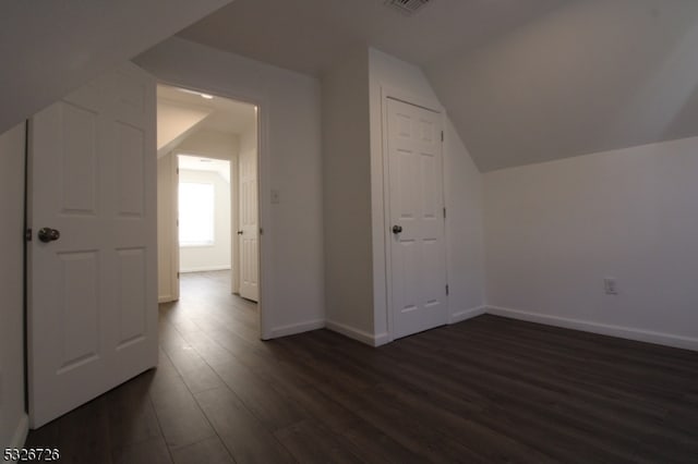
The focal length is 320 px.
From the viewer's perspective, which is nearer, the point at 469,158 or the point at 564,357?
the point at 564,357

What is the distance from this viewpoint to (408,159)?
2.79 m

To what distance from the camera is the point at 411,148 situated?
2.82 metres

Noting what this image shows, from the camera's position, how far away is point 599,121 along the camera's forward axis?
8.06ft

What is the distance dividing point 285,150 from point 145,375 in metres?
1.95

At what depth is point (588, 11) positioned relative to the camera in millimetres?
2035

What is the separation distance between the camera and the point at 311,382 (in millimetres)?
1853

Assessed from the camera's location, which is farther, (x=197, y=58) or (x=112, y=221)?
(x=197, y=58)

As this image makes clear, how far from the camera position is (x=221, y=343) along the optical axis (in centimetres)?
257

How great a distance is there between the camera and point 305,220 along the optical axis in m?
2.95

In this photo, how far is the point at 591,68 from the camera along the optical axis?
226cm

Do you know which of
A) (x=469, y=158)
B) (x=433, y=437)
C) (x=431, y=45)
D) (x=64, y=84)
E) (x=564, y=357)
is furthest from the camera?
(x=469, y=158)

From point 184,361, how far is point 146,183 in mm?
1228

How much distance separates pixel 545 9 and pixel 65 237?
10.3ft

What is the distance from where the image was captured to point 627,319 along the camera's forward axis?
97.7 inches

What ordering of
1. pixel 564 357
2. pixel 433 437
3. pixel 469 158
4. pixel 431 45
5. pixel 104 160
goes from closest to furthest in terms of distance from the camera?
pixel 433 437
pixel 104 160
pixel 564 357
pixel 431 45
pixel 469 158

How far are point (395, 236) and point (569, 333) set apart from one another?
165 cm

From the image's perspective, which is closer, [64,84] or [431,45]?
[64,84]

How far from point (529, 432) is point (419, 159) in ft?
7.04

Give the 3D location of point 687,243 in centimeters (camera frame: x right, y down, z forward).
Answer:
(236, 8, 223)

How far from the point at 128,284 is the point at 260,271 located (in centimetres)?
95

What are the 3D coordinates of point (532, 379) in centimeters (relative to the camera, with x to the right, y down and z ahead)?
(105, 85, 183)

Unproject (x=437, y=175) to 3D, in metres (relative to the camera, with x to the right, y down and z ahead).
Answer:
(0.84, -0.53, 3.01)
